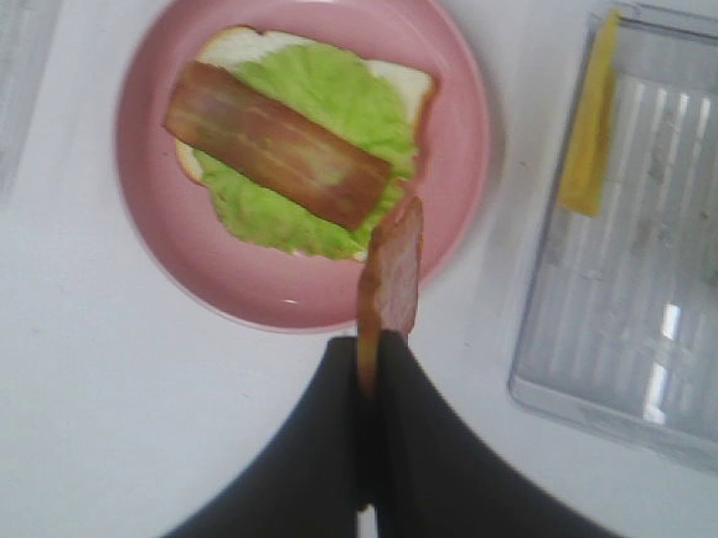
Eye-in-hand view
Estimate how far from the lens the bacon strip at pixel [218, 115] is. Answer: 333 millimetres from the camera.
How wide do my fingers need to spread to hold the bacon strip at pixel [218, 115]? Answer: 44 millimetres, roughly.
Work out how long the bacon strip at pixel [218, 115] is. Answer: It measures roughly 127 millimetres.
